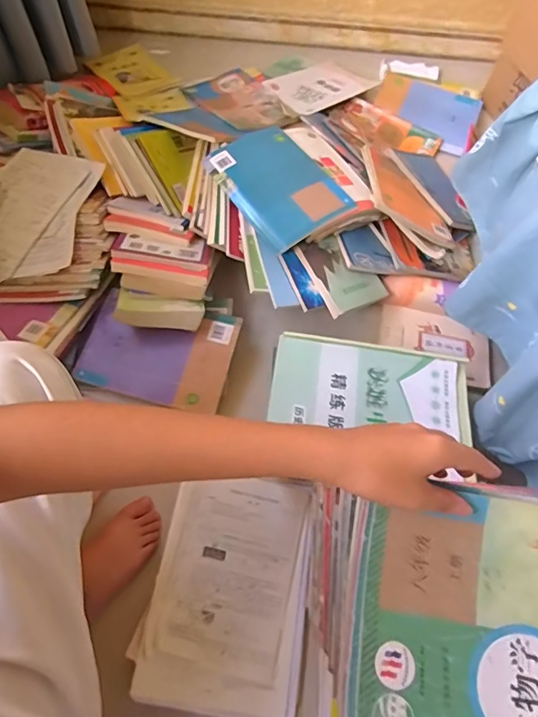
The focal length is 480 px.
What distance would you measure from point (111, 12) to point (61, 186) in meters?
0.767

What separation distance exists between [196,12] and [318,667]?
1.534m

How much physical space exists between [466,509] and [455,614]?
8.0 centimetres

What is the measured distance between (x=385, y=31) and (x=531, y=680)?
4.851 feet

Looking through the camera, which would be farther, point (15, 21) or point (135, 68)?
point (135, 68)

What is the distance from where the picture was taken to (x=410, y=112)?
1.210m

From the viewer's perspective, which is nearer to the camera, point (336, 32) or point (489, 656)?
point (489, 656)

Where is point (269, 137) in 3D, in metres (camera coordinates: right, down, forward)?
(0.001, -0.434, 0.906)

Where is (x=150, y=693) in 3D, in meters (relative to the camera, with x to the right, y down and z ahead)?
(-0.155, 0.437, 0.662)

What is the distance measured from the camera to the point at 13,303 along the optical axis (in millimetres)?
848

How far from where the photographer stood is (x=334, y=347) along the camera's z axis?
756 millimetres

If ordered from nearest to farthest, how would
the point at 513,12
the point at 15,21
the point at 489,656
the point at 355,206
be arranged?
the point at 489,656, the point at 355,206, the point at 15,21, the point at 513,12

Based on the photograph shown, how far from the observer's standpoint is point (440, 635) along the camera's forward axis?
373 mm

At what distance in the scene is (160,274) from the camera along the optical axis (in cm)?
82.5

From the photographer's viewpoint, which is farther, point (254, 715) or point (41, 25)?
point (41, 25)

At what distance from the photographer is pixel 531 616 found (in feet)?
1.235

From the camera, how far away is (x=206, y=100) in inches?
45.66

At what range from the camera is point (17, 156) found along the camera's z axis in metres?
0.949

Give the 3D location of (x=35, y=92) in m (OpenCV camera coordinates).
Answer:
(-0.541, -0.618, 1.059)

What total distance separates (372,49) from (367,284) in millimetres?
882

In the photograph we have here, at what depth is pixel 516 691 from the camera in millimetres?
364

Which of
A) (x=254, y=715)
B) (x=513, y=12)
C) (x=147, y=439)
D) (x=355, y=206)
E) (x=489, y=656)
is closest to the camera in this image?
(x=147, y=439)

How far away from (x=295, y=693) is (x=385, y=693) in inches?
15.71
